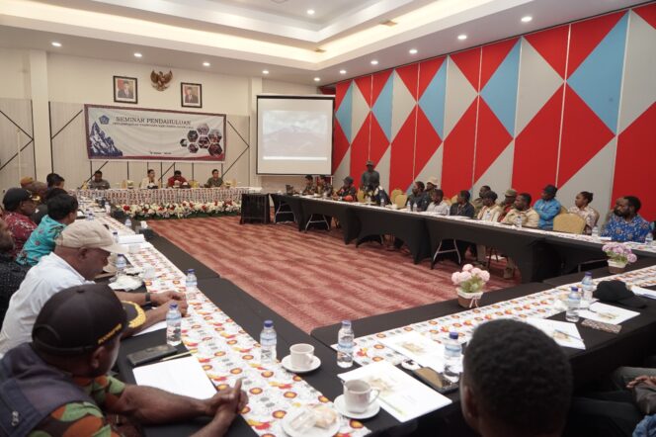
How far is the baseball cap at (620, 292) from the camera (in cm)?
237.5
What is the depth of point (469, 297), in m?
2.283
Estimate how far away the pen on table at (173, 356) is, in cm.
160.1
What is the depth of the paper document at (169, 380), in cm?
143.8
